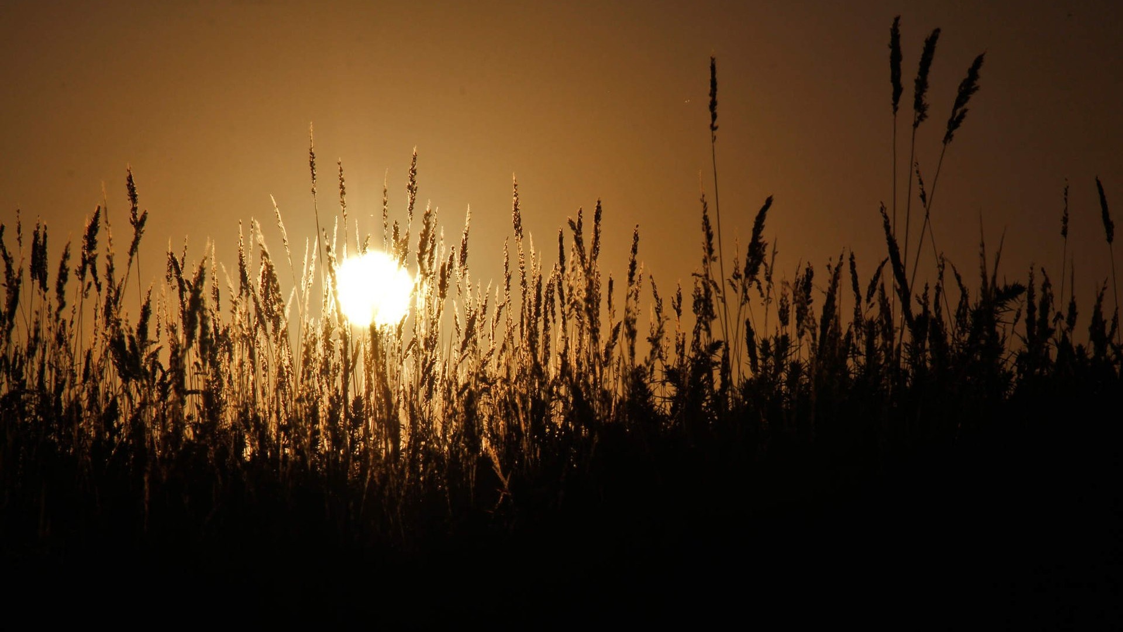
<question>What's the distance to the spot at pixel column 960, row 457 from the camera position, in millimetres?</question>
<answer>916mm.</answer>
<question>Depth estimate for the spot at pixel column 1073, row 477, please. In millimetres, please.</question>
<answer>871mm.</answer>
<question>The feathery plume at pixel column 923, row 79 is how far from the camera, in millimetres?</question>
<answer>1102mm.</answer>
